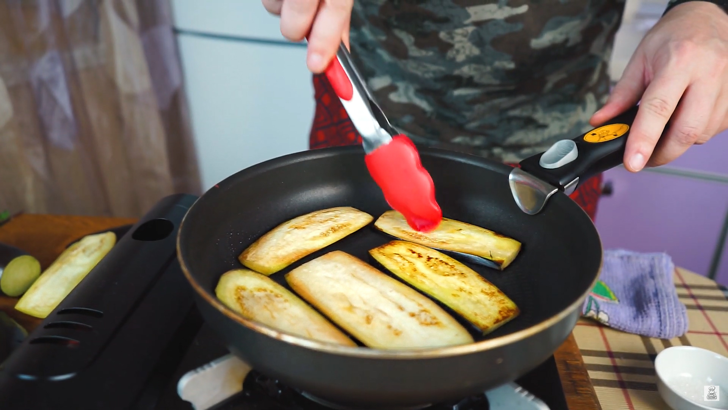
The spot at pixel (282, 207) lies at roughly 52.1cm from the camera.
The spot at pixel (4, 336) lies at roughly 45.1cm from the camera.
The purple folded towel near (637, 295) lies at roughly 54.9cm from the camera.
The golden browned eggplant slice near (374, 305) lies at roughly 42.4cm from the camera.
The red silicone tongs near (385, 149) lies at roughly 46.8cm from the camera.
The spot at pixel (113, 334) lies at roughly 39.4cm from the camera.
